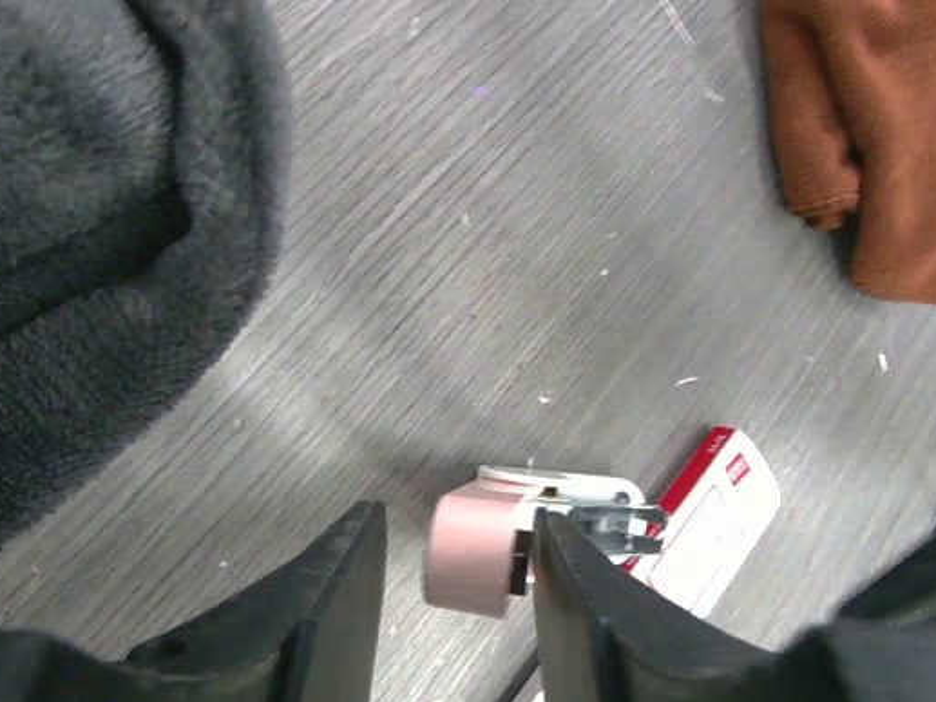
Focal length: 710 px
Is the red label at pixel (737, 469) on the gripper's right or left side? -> I'd say right.
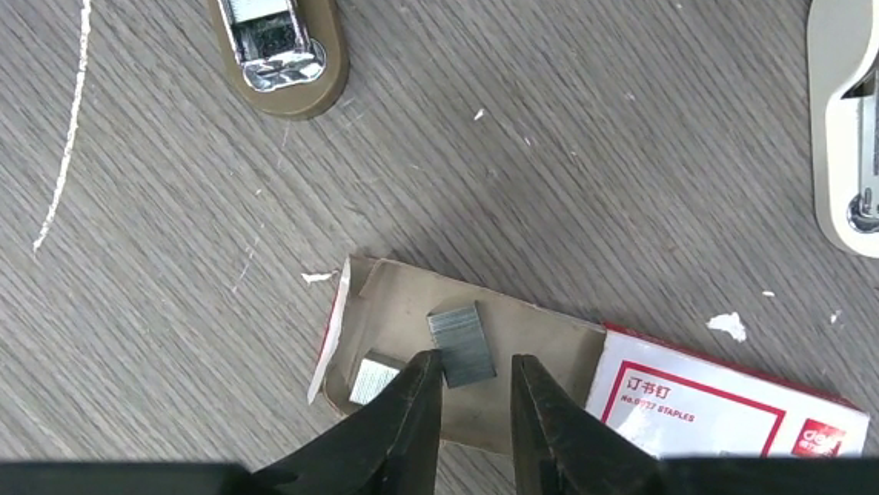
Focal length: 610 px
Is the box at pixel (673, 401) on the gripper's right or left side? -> I'd say right.
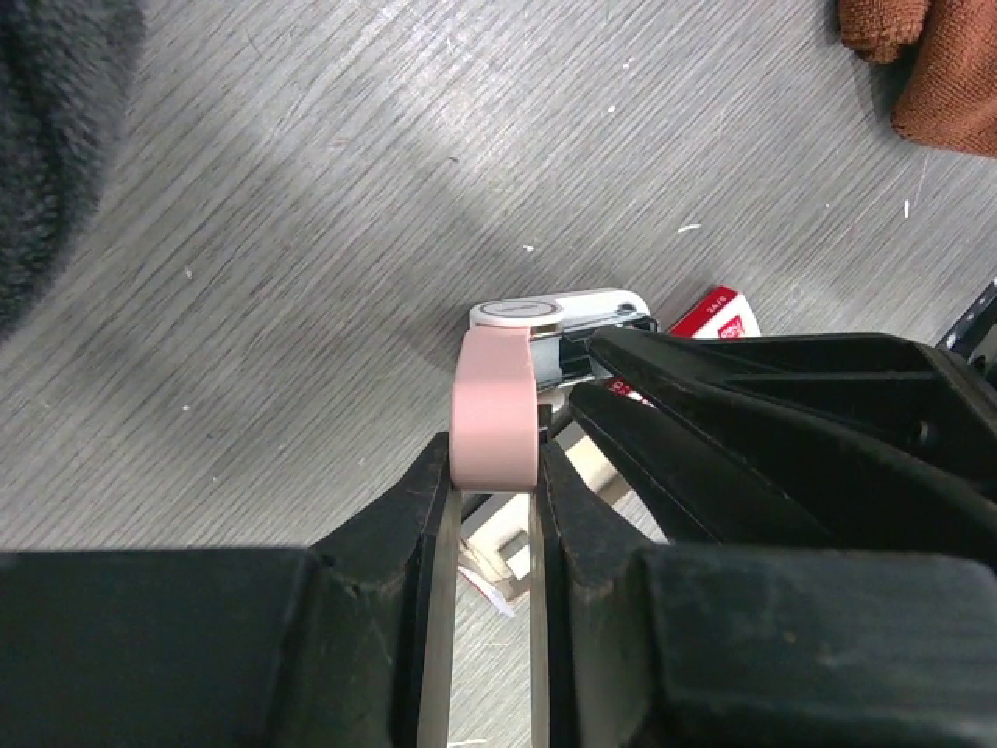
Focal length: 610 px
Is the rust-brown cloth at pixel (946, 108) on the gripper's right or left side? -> I'd say right.
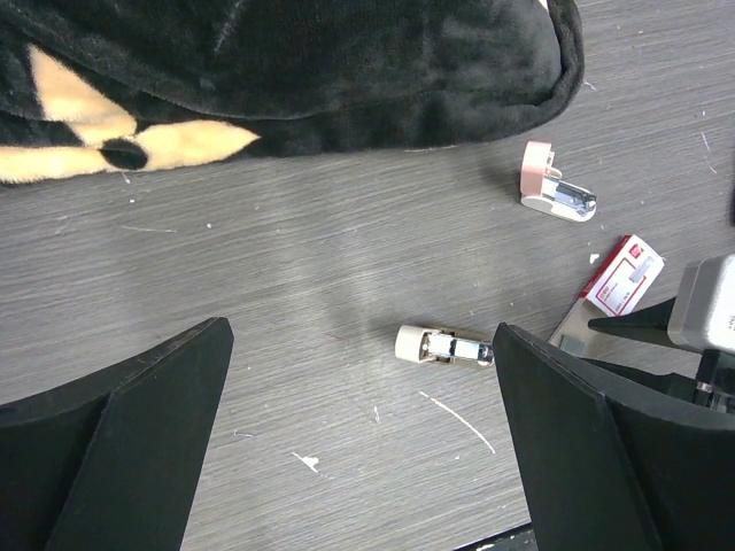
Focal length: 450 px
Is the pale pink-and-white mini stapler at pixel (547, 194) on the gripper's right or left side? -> I'd say right.
